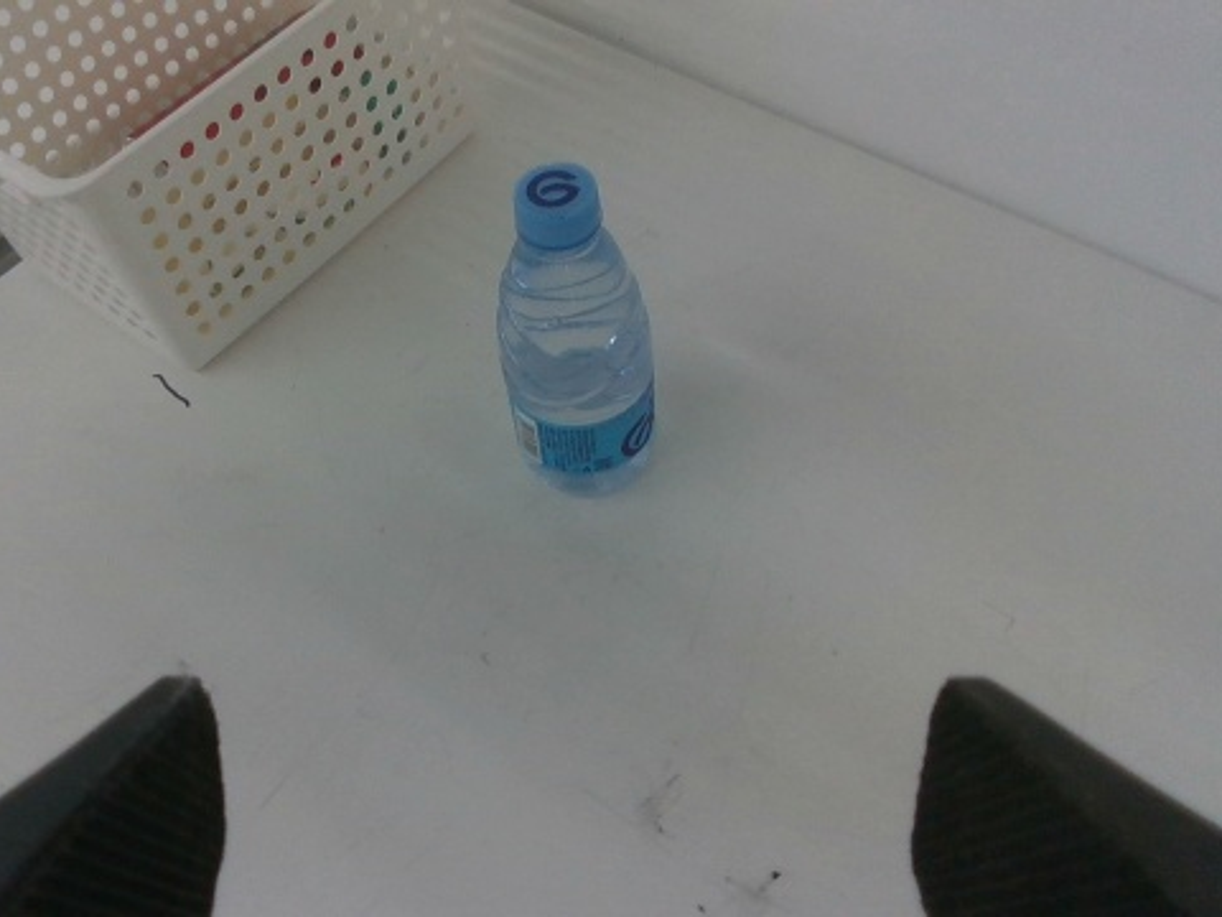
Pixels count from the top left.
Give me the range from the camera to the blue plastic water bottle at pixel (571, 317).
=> I'd say 442 millimetres.
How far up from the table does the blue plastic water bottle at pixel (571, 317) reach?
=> I'd say 165 millimetres.
